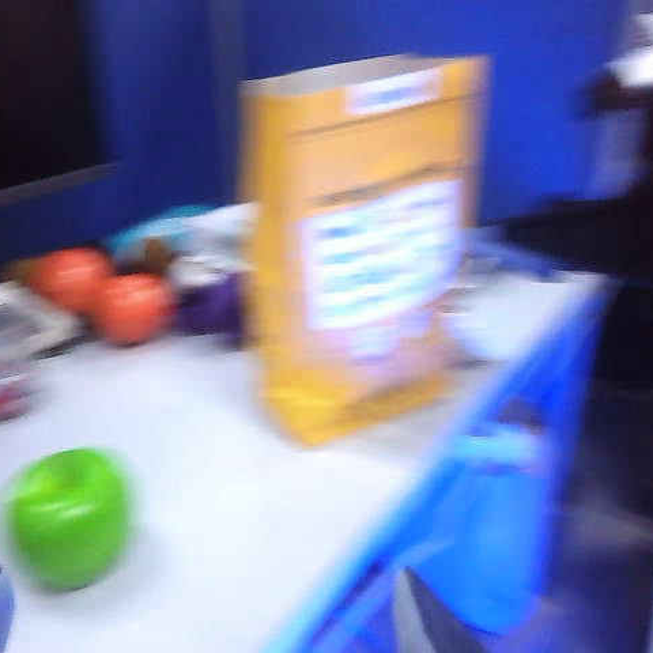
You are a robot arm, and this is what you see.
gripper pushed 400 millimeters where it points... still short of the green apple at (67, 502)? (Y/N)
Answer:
N.
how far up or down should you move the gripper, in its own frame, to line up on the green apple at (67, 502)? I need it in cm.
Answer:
18.9 centimeters down.
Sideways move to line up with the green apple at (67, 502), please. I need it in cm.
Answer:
10.6 centimeters to the left.
